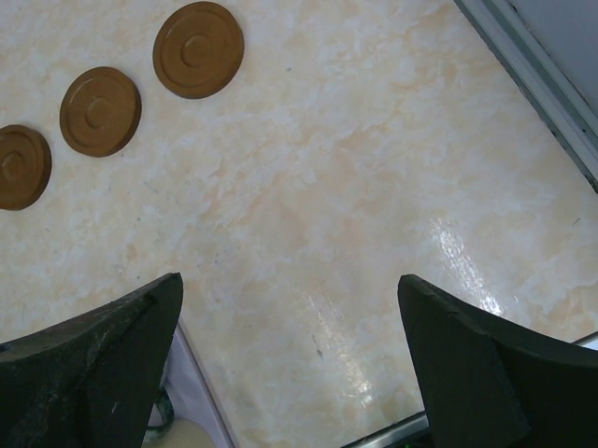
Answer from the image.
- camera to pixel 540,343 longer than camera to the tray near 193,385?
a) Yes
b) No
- b
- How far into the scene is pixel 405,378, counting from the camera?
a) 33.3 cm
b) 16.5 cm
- a
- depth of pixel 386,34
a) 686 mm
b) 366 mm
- b
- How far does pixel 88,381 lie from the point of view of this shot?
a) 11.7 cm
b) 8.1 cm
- b
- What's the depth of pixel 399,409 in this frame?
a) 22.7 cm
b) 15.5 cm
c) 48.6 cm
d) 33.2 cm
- d
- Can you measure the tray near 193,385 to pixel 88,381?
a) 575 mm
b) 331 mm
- b
